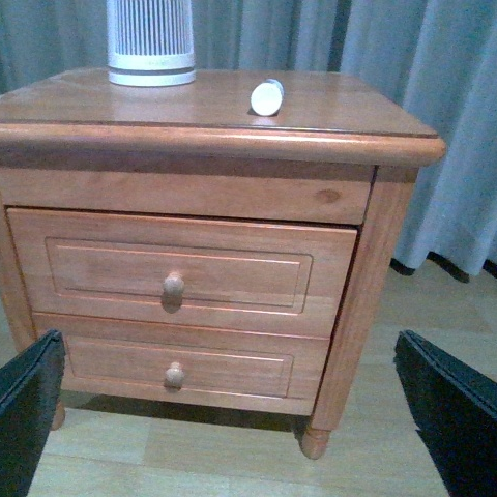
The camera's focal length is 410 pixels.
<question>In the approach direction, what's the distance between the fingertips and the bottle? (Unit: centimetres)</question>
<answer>34.1 cm</answer>
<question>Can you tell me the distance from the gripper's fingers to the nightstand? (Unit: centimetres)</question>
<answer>30.5 cm</answer>
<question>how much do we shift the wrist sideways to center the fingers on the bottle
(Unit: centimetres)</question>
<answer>Right 6.1 cm</answer>
